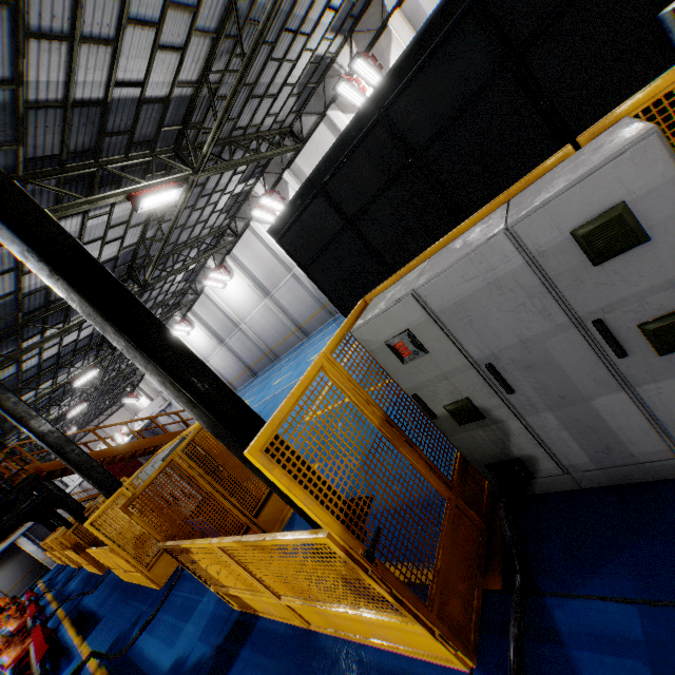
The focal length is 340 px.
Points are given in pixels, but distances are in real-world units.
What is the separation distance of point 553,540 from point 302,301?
69.3 feet

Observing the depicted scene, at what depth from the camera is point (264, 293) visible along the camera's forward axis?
939 inches

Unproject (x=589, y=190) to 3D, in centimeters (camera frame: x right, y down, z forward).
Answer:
(125, -73, 168)

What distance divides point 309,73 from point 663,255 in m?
16.7

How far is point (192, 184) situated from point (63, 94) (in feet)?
15.5

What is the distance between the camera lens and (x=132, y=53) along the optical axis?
7617mm

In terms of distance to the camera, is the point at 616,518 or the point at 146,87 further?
the point at 146,87

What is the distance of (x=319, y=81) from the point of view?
50.1 feet

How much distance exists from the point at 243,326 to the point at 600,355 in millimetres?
26170

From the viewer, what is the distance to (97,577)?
43.8 ft

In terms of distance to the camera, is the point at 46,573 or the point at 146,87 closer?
the point at 146,87

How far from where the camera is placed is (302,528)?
536 centimetres

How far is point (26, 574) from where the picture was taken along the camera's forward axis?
2997cm

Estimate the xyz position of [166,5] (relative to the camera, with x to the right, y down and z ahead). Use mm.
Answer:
(-3674, -7110, 7234)

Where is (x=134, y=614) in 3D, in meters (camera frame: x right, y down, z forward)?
(-4.59, 6.26, 7.63)

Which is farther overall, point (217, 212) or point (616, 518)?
point (217, 212)

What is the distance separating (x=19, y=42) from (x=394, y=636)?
10.1m

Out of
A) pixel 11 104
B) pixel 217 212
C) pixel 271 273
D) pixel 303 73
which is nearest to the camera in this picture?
pixel 11 104

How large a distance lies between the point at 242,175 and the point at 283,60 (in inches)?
250

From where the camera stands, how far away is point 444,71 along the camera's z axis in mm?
5754

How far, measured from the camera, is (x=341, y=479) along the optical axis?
5680 millimetres

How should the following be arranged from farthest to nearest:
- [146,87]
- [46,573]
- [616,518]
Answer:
[46,573] → [146,87] → [616,518]

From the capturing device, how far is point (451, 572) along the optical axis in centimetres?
263
